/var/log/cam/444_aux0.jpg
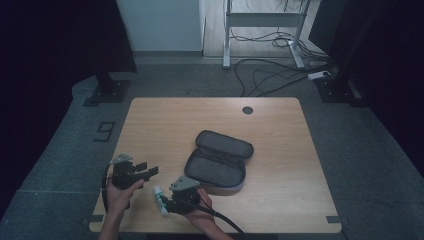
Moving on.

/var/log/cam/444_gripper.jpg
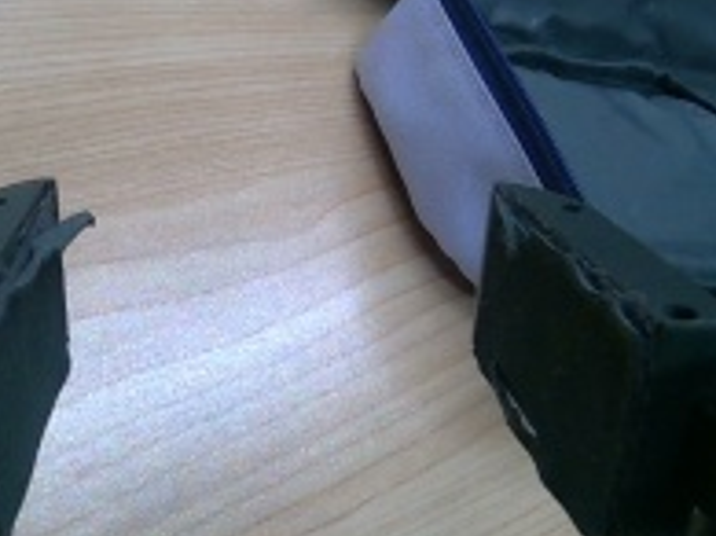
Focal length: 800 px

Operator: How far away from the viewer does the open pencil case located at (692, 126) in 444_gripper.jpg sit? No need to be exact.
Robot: 313mm
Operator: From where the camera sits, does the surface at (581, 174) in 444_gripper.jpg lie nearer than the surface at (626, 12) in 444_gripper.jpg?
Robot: yes
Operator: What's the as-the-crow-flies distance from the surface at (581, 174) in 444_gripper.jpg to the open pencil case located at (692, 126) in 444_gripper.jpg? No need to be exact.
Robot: 72mm
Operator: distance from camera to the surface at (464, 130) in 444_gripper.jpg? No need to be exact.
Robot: 213mm
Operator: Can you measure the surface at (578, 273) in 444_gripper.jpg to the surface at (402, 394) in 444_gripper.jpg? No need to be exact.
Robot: 113mm
